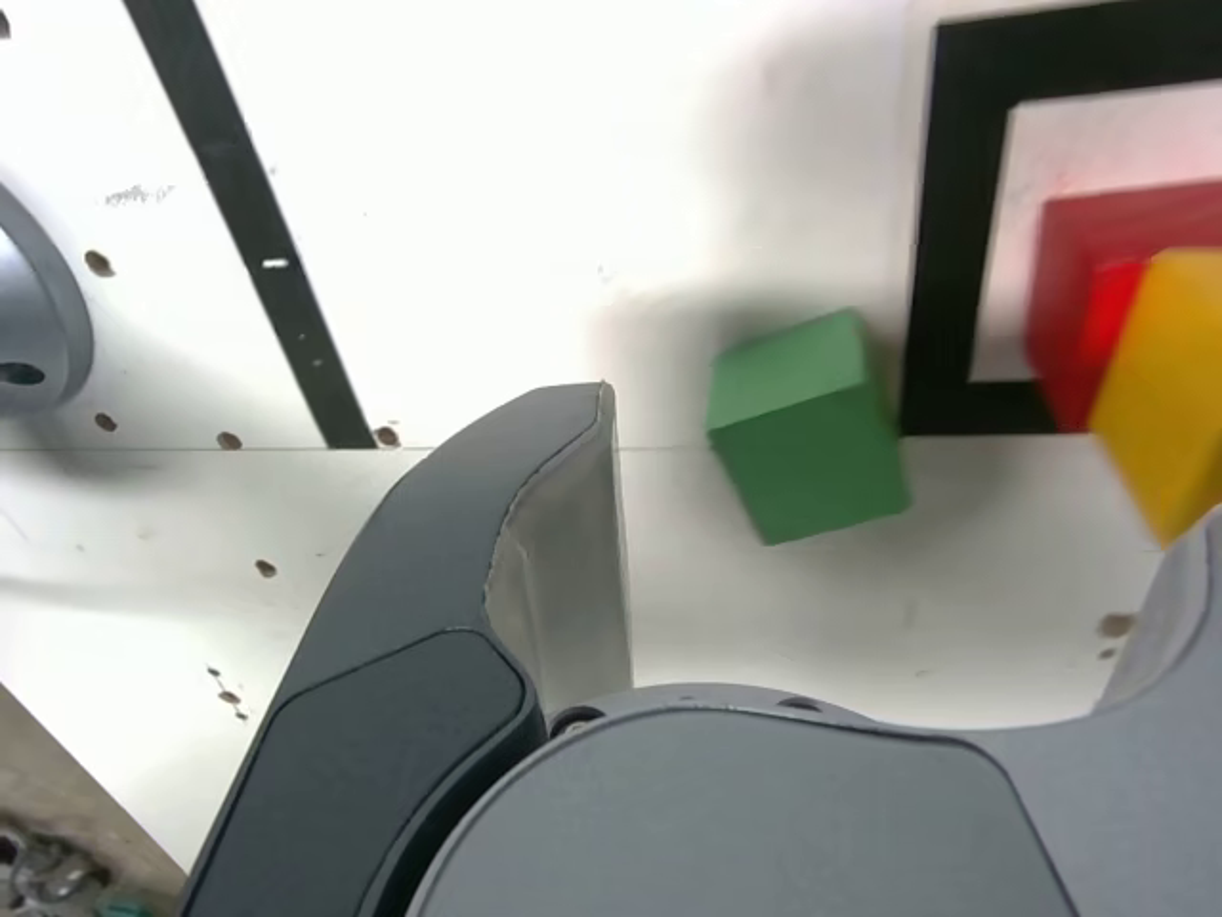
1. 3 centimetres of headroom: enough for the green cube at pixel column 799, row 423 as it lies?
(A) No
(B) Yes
(A)
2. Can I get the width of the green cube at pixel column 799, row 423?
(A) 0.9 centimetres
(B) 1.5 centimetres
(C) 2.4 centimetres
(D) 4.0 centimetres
(D)
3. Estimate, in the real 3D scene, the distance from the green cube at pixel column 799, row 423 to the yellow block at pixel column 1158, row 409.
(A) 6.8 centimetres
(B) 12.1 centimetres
(A)
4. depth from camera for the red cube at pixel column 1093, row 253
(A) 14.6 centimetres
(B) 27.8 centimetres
(A)
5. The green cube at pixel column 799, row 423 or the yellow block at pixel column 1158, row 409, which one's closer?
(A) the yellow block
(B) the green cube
(A)
